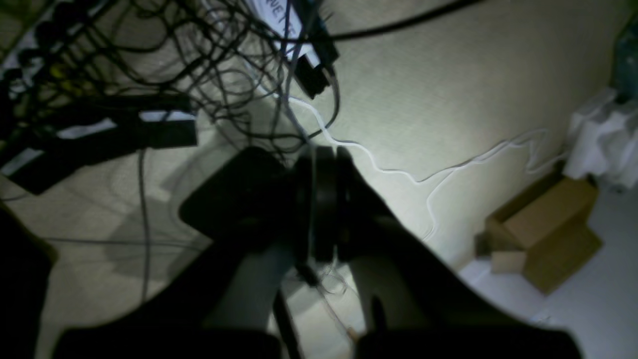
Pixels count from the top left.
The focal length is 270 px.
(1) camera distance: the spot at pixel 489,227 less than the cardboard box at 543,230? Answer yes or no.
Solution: No.
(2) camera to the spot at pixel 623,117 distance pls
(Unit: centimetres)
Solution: Around 84.3 cm.
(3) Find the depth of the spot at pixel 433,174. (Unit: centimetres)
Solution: Around 102.4 cm.
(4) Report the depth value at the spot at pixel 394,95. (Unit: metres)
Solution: Around 0.762 m.
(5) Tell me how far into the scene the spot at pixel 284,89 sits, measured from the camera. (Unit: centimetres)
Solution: Around 64.1 cm.
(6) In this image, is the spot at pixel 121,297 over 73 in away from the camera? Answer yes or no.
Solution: No.
